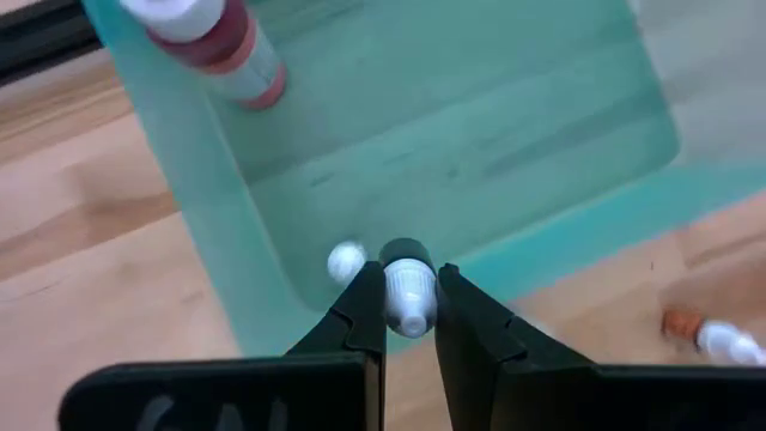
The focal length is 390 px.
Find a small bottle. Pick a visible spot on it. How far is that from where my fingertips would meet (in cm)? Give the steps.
Where the fingertips would meet: at (422, 286), depth ≈ 11.0 cm
Small bottle: at (727, 343), depth ≈ 18.4 cm
Forward = object depth - fingertip depth = 18.4 - 11.0 = 7.4 cm
Right of the fingertips ≈ 15.4 cm
Down from the fingertips ≈ 4.1 cm
Total distance = √(forward² + right² + down²) = √(7.4² + 15.4² + 4.1²) = 17.6 cm
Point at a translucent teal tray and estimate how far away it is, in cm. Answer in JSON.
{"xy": [467, 132], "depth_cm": 21.1}
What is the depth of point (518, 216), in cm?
21.4
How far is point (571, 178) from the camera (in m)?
0.215
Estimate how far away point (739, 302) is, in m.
0.222
